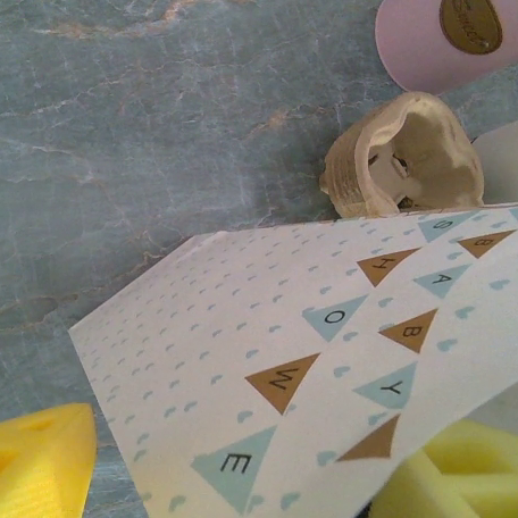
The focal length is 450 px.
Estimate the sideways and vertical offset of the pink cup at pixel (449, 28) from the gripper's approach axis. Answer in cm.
right 17.6, then up 7.4

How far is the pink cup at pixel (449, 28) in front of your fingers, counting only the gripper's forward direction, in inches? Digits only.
12.2

